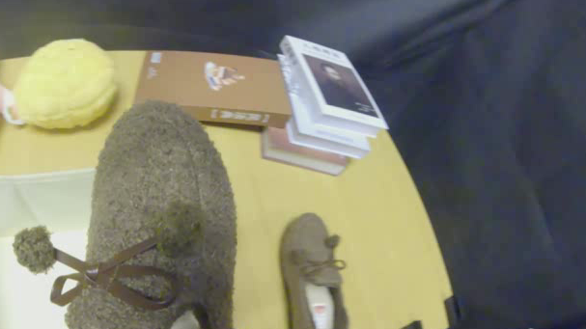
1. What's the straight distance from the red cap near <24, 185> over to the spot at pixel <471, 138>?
can't see any red cap
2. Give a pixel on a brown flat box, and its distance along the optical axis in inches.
<212, 88>, 20.8 inches
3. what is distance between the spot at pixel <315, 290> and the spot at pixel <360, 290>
5.9 inches
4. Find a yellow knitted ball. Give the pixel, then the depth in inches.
<67, 83>, 14.0 inches
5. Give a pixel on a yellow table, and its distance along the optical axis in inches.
<376, 225>, 23.9 inches
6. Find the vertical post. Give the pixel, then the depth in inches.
vertical post not visible
